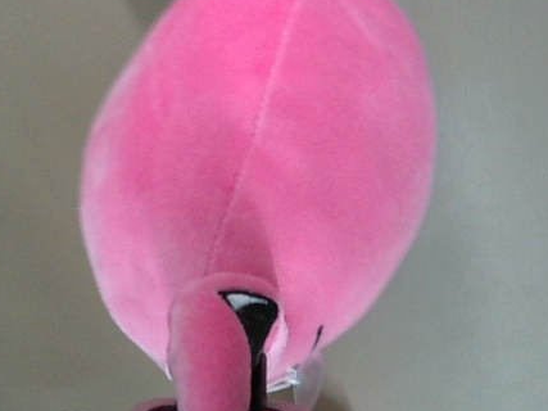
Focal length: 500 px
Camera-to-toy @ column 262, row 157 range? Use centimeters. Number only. 16.4
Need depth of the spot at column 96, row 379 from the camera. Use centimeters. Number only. 62.0
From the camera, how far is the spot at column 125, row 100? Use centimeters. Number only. 18.5
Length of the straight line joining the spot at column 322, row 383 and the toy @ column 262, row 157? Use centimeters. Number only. 45.2
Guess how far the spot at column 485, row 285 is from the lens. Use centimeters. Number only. 45.3
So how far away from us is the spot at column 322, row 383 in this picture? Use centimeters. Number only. 55.7
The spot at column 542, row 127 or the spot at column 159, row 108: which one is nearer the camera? spot at column 159, row 108
